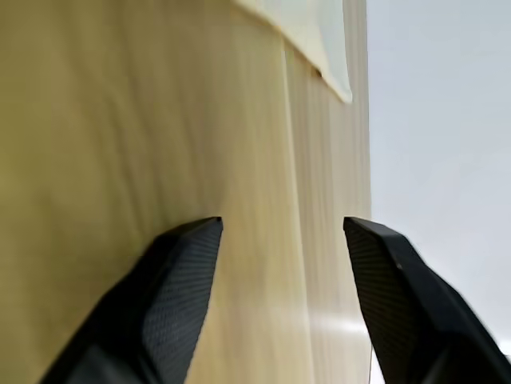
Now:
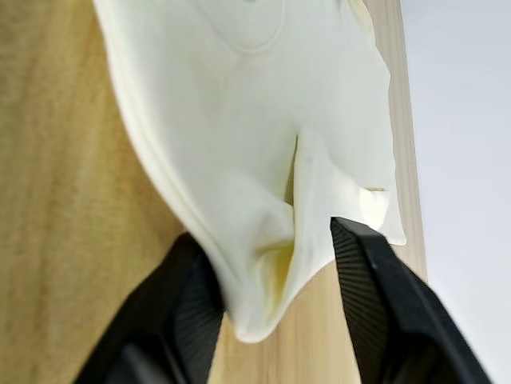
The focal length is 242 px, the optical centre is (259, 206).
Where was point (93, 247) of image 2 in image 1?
out of view
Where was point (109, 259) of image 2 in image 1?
out of view
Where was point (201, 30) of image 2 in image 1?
out of view
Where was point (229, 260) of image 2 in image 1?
out of view
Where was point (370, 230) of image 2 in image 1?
on the gripper
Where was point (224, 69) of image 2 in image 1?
out of view
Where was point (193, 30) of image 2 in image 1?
out of view
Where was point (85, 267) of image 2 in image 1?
out of view
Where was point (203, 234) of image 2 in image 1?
out of view
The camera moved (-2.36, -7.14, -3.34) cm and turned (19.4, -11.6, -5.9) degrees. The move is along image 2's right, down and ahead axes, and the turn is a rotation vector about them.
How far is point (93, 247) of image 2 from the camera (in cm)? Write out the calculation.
Same point in image 1: out of view, so can't triangulate
Estimated depth ~ 7.6 cm
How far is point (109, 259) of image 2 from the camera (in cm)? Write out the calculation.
Same point in image 1: out of view, so can't triangulate
Estimated depth ~ 7.8 cm
